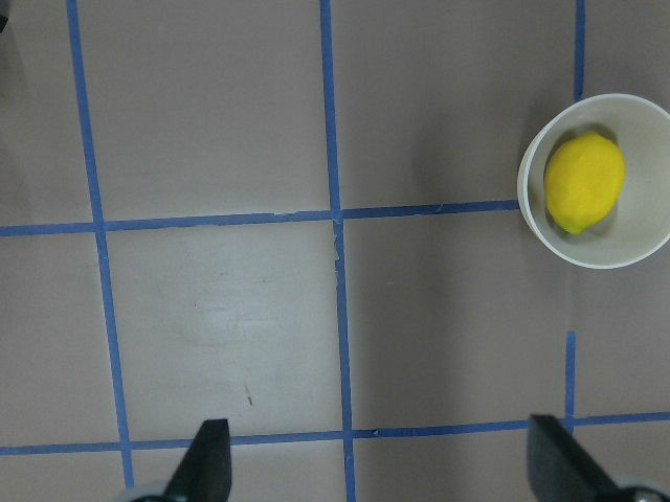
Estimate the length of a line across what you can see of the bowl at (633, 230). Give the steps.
Physical size: about 14.6 cm
Opposite edges: (593, 97), (593, 268)
Size in the image = 268 - 97 = 171 px
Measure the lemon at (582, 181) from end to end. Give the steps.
Physical size: about 7.0 cm
Opposite edges: (554, 152), (610, 209)
Size in the image = sqrt((610 - 554)^2 + (209 - 152)^2) = 80 px
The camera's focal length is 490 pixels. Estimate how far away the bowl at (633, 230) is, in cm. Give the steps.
Distance = focal length * physical size / size in the image = 490 * 14.6 / 171 = 41.8 cm
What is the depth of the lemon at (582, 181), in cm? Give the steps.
Distance = focal length * physical size / size in the image = 490 * 7.0 / 80 = 42.9 cm
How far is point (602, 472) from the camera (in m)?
0.112
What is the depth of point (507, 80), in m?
0.469
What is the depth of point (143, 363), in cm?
50.7
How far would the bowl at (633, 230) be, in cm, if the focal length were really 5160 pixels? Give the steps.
Distance = focal length * physical size / size in the image = 5160 * 14.6 / 171 = 440.6 cm
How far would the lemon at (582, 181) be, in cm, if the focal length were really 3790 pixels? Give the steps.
Distance = focal length * physical size / size in the image = 3790 * 7.0 / 80 = 331.6 cm
